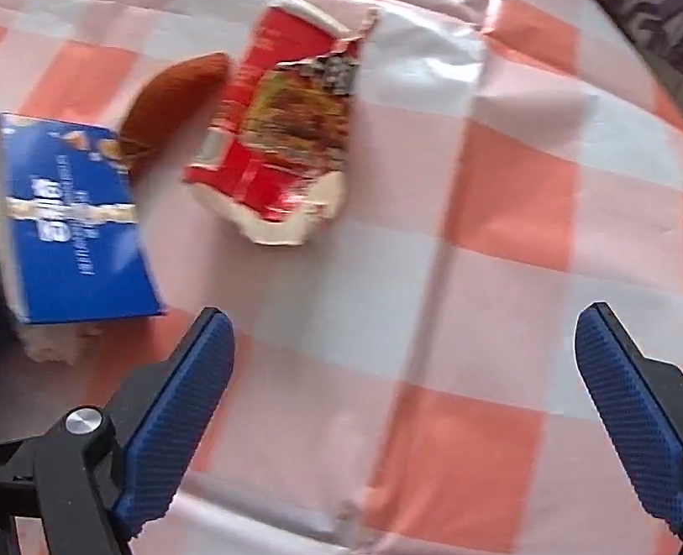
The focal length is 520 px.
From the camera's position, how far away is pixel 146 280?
18.1 centimetres

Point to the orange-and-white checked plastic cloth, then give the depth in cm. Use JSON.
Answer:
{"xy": [459, 213], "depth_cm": 20.2}

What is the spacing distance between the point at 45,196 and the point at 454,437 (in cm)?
16.9

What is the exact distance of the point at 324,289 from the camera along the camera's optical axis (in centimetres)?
19.6

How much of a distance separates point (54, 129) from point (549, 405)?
0.222 metres

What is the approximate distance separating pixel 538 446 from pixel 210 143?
160 millimetres

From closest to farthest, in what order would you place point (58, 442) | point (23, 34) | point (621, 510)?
1. point (58, 442)
2. point (621, 510)
3. point (23, 34)

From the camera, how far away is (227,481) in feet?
0.573

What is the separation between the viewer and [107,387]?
18.5 centimetres

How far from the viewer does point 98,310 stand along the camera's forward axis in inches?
6.37

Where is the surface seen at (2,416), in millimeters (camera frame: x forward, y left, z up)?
(180, 143, -65)

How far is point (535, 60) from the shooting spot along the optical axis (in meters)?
0.238

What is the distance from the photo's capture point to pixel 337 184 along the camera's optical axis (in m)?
0.189

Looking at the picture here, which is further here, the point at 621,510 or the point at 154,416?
the point at 621,510

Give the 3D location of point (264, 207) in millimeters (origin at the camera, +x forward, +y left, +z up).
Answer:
(179, 27, 24)

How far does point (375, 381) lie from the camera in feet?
0.606

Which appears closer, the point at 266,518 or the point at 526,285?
the point at 266,518

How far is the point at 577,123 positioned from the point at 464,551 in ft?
0.631
